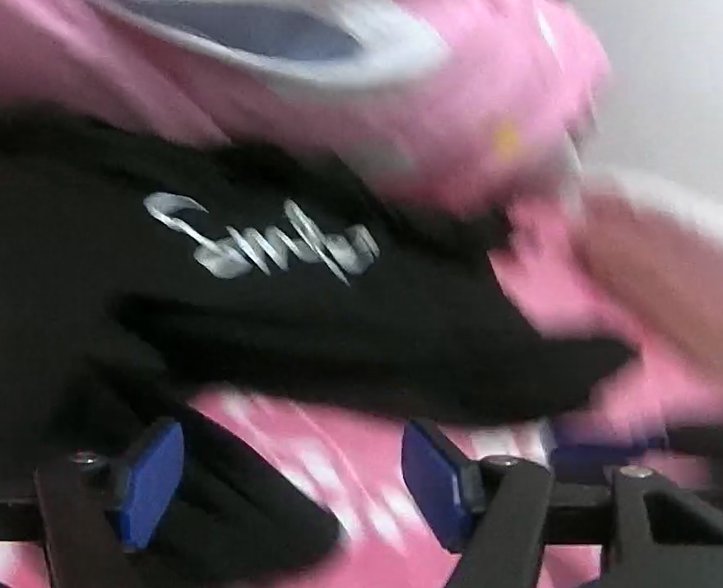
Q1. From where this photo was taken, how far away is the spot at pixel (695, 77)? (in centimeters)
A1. ~155.6 cm

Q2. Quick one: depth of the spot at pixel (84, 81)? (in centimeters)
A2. ~40.2 cm

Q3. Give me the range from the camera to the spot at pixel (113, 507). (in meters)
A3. ~0.087 m

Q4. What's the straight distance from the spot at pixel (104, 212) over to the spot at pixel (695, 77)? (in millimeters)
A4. ~1769 mm

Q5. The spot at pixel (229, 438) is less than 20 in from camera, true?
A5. yes

